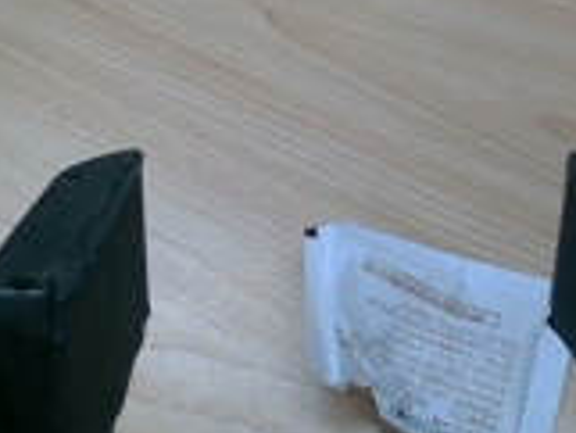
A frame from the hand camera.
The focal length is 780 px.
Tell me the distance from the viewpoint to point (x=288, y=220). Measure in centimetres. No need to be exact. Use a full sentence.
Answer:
Measured from the camera, point (x=288, y=220) is 21cm away.
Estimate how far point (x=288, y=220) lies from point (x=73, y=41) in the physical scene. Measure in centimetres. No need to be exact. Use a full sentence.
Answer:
The distance separating point (x=73, y=41) and point (x=288, y=220) is roughly 10cm.
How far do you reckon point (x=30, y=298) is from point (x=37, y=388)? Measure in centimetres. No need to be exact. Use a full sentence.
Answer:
From point (x=30, y=298) to point (x=37, y=388) it is 1cm.
